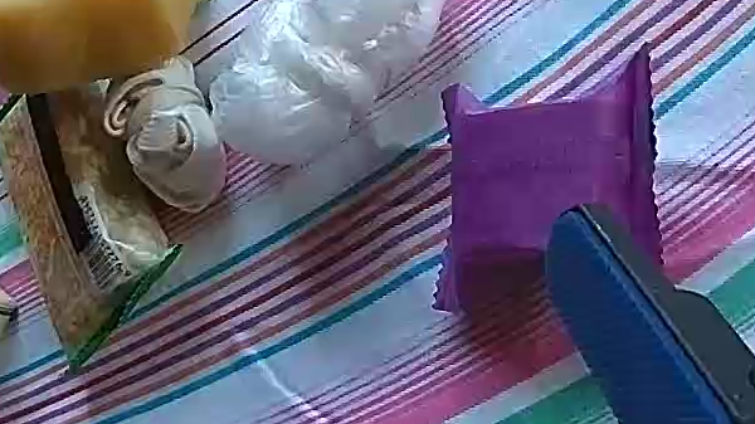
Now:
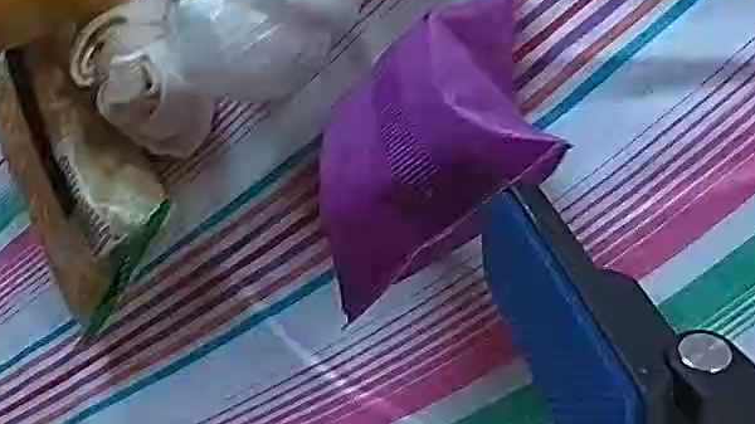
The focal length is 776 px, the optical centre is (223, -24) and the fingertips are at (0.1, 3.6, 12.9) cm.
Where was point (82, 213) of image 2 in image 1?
[95, 249]
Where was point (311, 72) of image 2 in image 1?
[328, 146]
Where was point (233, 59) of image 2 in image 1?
[272, 123]
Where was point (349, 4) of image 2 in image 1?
[369, 93]
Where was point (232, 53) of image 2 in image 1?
[272, 118]
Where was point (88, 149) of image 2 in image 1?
[105, 193]
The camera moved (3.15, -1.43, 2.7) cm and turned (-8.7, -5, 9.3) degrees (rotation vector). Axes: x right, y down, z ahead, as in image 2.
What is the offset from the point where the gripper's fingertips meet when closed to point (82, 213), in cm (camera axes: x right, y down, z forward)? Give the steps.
Match in image 1: (95, 249)
Lens distortion: significant, but it mostly cancels in the depth
With the camera's turn undone = (95, 249) rotated by (8.7, 5, -9.3) degrees = (202, 132)
Shift in x = 202 − 82 = 120 px
Pixels from centre = 202 − 223 = -21 px
Depth = (focal length × move right − pixels from centre × move ahead) ÷ shift = (776 × 3.15 − (-21) × 2.7) ÷ 120 = (2444.4 − (-56.7)) ÷ 120 = 2501.1 ÷ 120 = 20.8 cm
Right of the camera ≈ -4.0 cm
Down from the camera ≈ 6.6 cm
From the fingertips = (right, down, depth) − fingertips = (-4.0, 6.6, 20.8) − (0.1, 3.6, 12.9) = (-4.1, 3.0, 7.9) cm
Between the fingers? no
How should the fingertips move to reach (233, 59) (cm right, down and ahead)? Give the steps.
Match in image 1: (272, 123)
Lens distortion: small
With the camera's turn undone = (272, 123) rotated by (8.7, 5, -9.3) degrees = (353, -10)
Shift in x = 353 − 233 = 120 px
Pixels from centre = 353 − 223 = 130 px
Depth = (focal length × move right − pixels from centre × move ahead) ÷ shift = (776 × 3.15 − 130 × 2.7) ÷ 120 = (2444.4 − 351) ÷ 120 = 2093.4 ÷ 120 = 17.4 cm
Right of the camera = (x − centre x) × depth ÷ focal length = (233 − 223) × 17.4 ÷ 776 = 0.2 cm
Down from the camera = (y − centre y) × depth ÷ focal length = (59 − (-24)) × 17.4 ÷ 776 = 1.9 cm
From the fingertips = (right, down, depth) − fingertips = (0.2, 1.9, 17.4) − (0.1, 3.6, 12.9) = (0.1, -1.7, 4.5) cm
Between the fingers? no
